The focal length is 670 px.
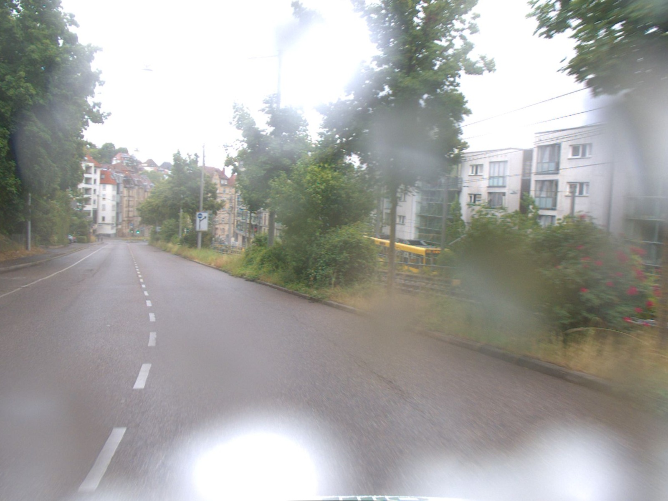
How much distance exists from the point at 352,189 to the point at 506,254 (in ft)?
36.6

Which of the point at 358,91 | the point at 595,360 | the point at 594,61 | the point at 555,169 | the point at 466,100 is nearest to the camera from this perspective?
the point at 594,61

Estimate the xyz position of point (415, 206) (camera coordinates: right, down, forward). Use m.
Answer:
(9.43, -4.86, 77.91)

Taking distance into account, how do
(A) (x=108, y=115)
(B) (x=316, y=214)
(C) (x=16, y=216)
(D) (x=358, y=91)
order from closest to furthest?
(D) (x=358, y=91) → (B) (x=316, y=214) → (A) (x=108, y=115) → (C) (x=16, y=216)

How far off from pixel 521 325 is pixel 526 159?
2054 inches

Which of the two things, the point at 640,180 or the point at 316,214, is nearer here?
the point at 316,214

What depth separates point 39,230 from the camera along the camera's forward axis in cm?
5615

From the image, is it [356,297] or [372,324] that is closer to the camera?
[372,324]

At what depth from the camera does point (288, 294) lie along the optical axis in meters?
20.0

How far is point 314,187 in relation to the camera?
20.6 meters

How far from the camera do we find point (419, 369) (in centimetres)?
837

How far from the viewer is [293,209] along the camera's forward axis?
21079mm

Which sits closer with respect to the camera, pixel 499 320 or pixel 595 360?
pixel 595 360

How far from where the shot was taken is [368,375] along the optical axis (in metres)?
8.02

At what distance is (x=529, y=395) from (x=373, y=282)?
1083cm

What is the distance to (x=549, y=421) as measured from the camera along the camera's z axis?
5924 mm

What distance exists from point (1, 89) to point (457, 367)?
28904 millimetres

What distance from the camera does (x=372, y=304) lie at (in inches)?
577

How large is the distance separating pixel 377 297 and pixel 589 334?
7091 mm

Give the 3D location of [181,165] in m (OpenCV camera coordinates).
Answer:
(-13.72, -7.28, 60.68)

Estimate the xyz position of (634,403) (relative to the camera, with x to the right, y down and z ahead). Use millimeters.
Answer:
(2911, 1409, 6512)

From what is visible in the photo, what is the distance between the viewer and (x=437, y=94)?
14249mm

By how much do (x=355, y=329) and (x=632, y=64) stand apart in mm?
6475
